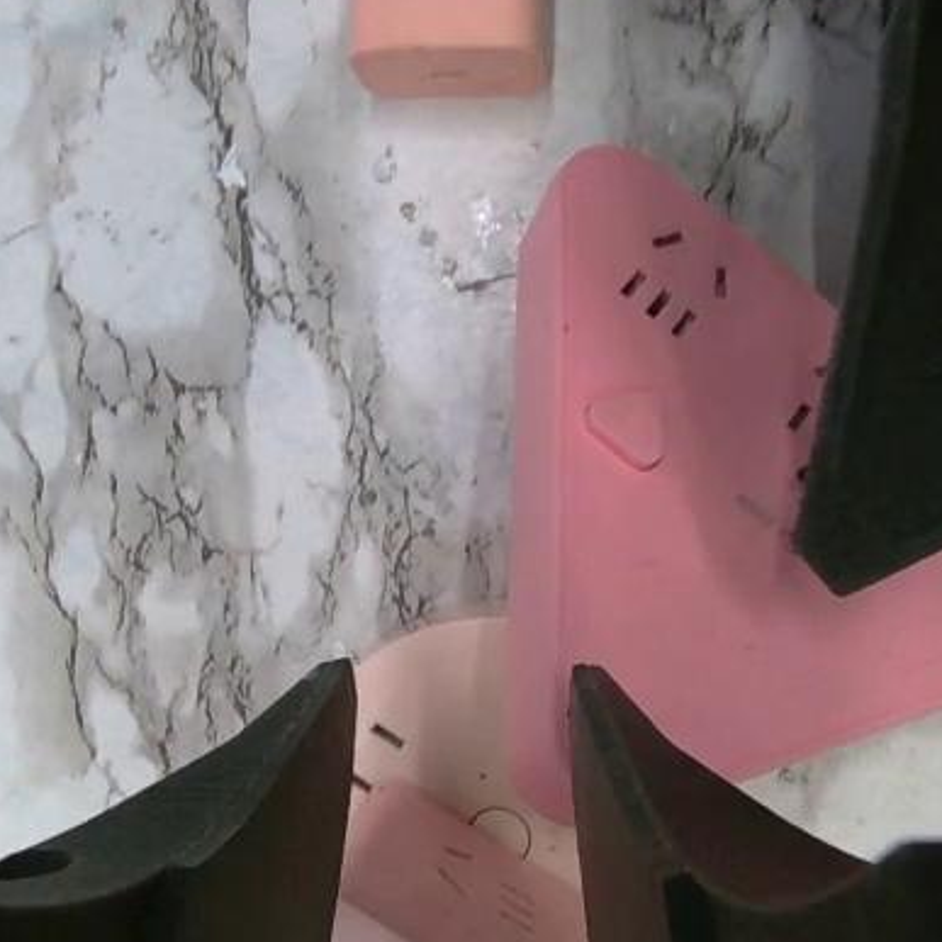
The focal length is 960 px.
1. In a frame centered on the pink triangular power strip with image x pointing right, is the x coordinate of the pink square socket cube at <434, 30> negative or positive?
negative
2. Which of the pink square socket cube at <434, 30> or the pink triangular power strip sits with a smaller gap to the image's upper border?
the pink square socket cube
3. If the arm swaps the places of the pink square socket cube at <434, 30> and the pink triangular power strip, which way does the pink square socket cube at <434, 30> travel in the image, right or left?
right
